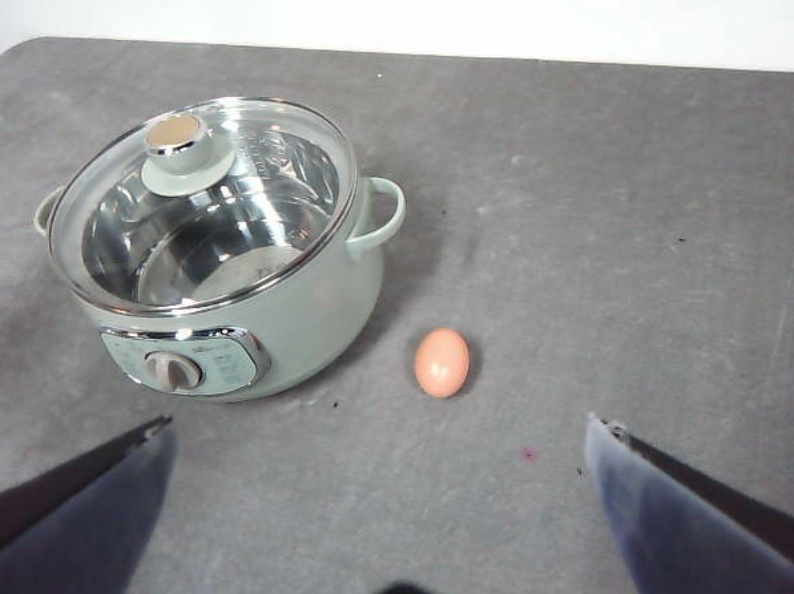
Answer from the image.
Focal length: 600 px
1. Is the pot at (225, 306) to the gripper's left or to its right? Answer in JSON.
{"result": "left"}
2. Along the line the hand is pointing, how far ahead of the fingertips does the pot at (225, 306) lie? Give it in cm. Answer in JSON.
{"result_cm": 25.6}
